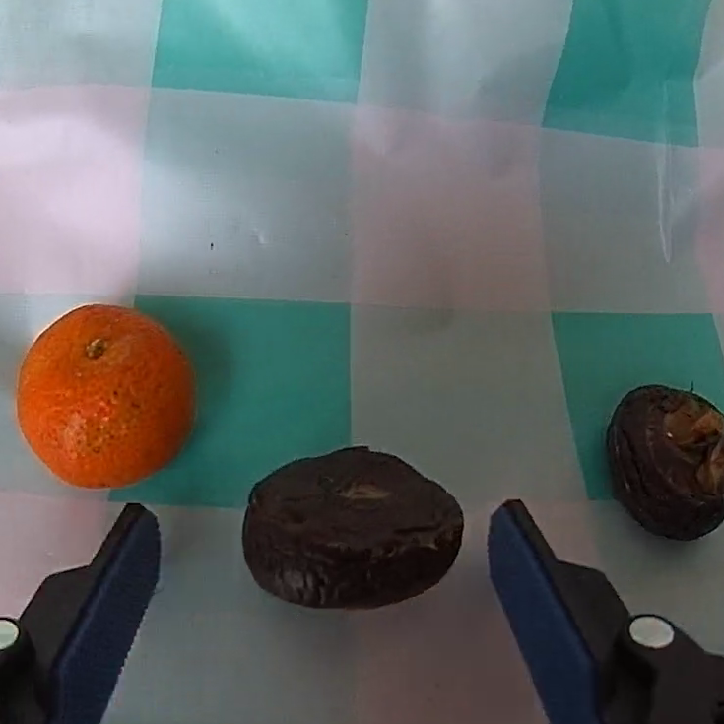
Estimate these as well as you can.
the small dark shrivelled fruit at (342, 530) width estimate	39 millimeters
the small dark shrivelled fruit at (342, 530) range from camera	99 millimeters
